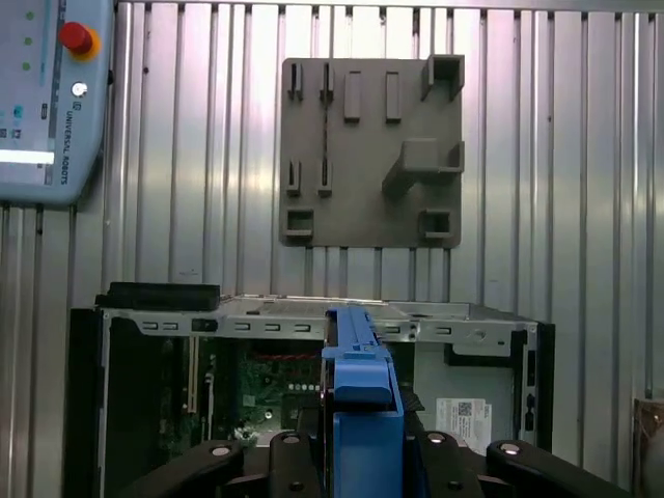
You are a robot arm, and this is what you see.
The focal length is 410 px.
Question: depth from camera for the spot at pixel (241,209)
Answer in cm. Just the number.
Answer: 48.6

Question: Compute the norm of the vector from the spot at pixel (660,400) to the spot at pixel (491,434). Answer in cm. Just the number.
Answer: 30.0

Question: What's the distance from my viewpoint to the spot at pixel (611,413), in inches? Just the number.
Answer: 18.6

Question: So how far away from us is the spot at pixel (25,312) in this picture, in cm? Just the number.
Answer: 47.9

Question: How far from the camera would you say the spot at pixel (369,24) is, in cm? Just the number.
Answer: 48.6

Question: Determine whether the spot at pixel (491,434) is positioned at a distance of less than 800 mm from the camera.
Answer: Yes.

